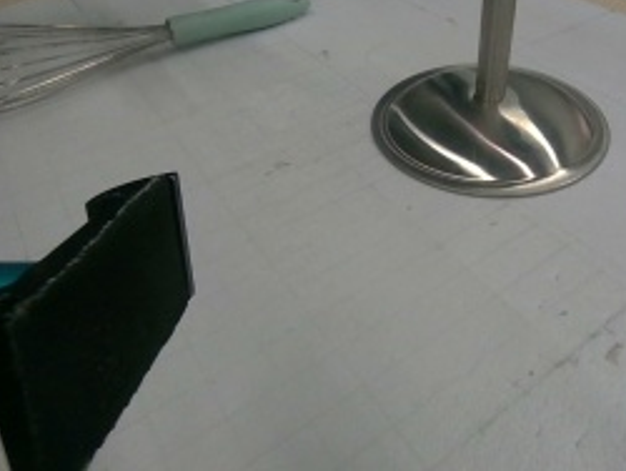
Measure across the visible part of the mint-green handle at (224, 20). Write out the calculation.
True size: about 12.2 cm
Endpoints: (171, 33), (308, 2)
Size in pixels = sqrt((308 - 171)^2 + (33 - 2)^2) = 140 px
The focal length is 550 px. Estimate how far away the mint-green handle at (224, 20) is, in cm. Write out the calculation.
Distance from the camera = focal length * true size / size in pixels = 550 * 12.2 / 140 = 47.9 cm
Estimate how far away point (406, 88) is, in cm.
37.2
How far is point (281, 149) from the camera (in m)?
0.33
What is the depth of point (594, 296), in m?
0.24
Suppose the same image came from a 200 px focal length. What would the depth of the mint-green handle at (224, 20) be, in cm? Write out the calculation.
Distance from the camera = focal length * true size / size in pixels = 200 * 12.2 / 140 = 17.4 cm
